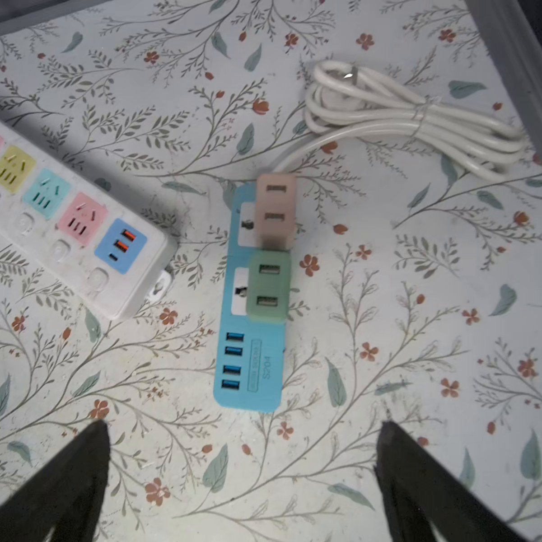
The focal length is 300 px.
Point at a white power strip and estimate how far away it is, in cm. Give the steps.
Pixel: (74, 228)
Edge pixels: (6, 236), (59, 161)
Apparent size = √((59 − 6)² + (236 − 161)²) = 92 px
Actual size ≈ 7.5 cm
Depth = focal length × actual size / apparent size = 300 × 7.5 / 92 = 24.5 cm
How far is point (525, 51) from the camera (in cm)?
30.1
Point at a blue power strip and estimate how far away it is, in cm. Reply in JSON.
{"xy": [249, 371], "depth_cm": 21.9}
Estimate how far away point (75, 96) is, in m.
0.314
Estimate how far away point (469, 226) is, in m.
0.253
